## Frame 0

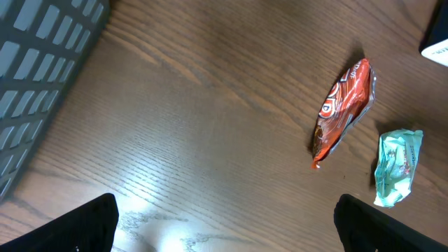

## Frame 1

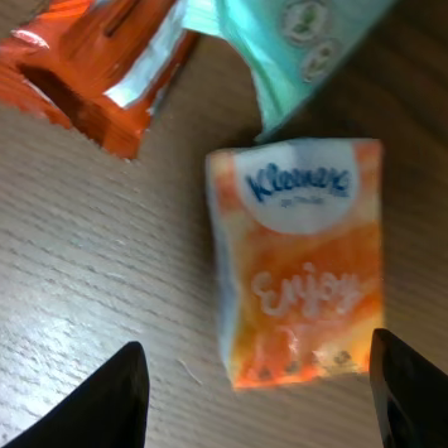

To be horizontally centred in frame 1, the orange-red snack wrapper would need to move right.
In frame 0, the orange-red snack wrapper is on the right.
